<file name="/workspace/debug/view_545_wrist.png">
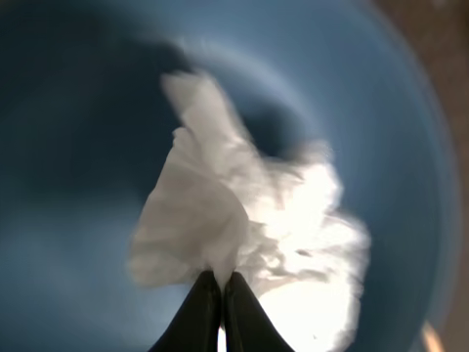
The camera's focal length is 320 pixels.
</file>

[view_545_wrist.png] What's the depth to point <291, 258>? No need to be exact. Its depth is about 139 millimeters.
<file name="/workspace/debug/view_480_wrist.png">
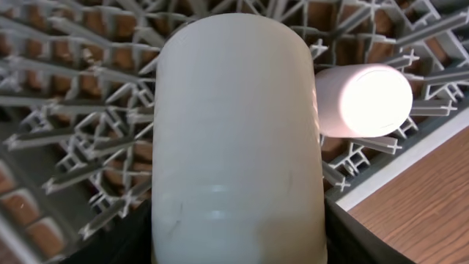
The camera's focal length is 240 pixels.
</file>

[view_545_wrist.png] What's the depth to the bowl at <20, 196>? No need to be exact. 122 millimeters from the camera.
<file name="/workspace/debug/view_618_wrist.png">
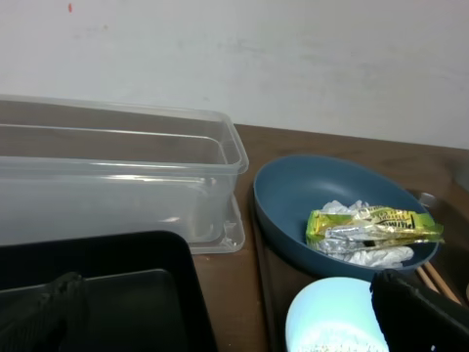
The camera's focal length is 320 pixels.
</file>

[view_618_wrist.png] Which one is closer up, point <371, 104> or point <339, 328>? point <339, 328>
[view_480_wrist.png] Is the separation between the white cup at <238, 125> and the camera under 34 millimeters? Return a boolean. false
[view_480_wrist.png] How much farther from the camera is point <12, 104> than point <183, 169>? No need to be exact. By about 215 millimeters.
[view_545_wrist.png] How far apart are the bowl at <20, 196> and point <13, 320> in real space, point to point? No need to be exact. They're about 48 millimeters apart.
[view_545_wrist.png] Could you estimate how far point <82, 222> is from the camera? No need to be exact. Roughly 136 millimeters from the viewpoint.
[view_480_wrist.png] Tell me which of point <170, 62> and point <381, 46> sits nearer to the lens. Pretty sure it's point <170, 62>.
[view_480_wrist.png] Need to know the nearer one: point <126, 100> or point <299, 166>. It looks like point <299, 166> is nearer.
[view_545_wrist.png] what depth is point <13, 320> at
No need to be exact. 117 millimeters or so.
